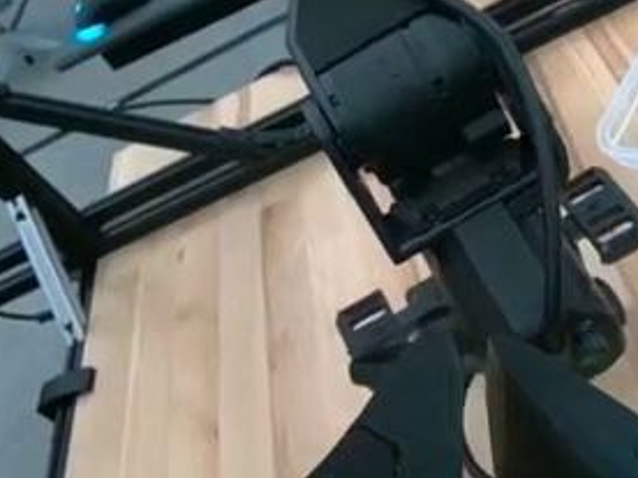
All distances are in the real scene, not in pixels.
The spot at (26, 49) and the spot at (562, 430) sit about 352cm from each other.
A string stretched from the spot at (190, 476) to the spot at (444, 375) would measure 52cm.
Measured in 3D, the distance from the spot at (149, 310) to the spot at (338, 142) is 48cm.
